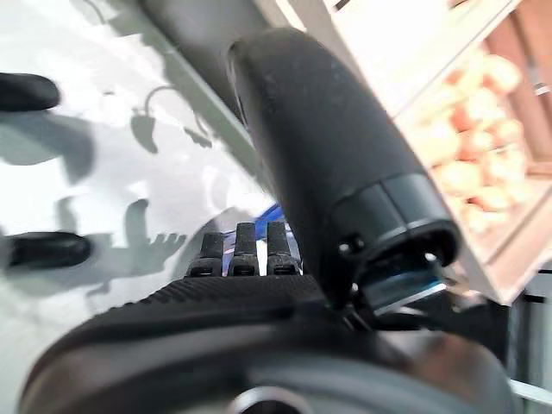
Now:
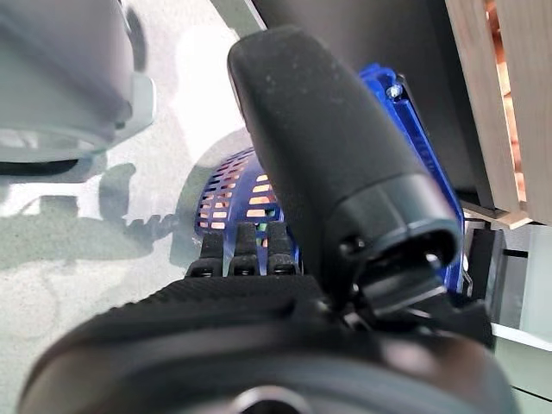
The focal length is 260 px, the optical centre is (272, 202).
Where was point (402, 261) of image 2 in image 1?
on the gripper
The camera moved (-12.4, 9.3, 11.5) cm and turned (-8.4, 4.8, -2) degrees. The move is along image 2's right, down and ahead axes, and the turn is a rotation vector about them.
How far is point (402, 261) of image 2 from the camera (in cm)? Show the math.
Match in image 1: it moves with the camera, so can't triangulate
Depth ≈ 5.7 cm
